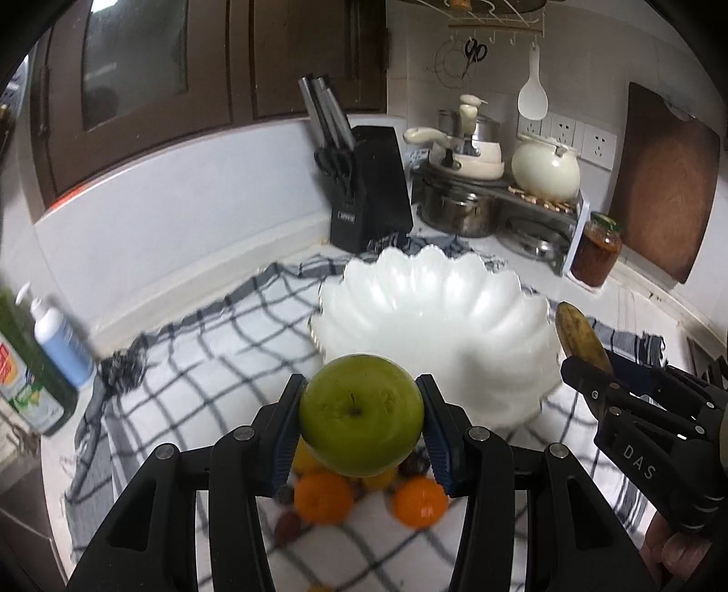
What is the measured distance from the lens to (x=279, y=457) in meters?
0.071

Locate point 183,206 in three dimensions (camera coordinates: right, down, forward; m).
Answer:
(-0.272, -0.157, 0.345)

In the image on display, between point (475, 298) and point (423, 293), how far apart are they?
76 millimetres

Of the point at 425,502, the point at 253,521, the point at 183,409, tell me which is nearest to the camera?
the point at 253,521

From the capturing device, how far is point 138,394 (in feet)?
0.888

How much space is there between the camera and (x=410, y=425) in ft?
0.290

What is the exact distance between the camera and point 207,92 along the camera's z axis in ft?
1.026

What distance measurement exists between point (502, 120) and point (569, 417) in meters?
0.674

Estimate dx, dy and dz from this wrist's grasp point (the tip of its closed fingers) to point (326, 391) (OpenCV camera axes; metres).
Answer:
(-0.012, -0.007, -0.038)

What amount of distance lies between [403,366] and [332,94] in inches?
14.60

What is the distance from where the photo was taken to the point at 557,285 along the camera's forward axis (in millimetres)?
453

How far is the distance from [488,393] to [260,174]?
466mm

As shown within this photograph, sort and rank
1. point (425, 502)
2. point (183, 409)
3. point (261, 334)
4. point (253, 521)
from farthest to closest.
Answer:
point (261, 334) → point (183, 409) → point (425, 502) → point (253, 521)

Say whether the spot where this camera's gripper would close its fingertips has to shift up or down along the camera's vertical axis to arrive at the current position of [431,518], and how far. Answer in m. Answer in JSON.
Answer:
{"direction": "down", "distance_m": 0.127}

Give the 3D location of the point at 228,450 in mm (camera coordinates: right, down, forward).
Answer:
(-37, 40, 65)

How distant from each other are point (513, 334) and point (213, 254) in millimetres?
476

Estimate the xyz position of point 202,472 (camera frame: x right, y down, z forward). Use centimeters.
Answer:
(-4.5, 4.7, 6.1)

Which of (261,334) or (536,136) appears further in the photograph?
(536,136)

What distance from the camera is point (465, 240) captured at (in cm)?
57.2

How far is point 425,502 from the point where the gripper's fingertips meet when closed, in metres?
0.129

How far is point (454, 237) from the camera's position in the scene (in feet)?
1.630

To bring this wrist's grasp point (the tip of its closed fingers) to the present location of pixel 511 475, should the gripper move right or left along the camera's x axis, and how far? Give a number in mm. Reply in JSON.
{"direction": "right", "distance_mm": 38}

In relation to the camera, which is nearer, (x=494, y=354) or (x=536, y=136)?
(x=494, y=354)

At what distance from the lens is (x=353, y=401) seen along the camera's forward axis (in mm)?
90

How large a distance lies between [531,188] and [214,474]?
62.6 cm

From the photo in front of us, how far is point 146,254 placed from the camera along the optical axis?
1.097 ft

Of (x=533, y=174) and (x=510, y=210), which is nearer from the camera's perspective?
(x=533, y=174)
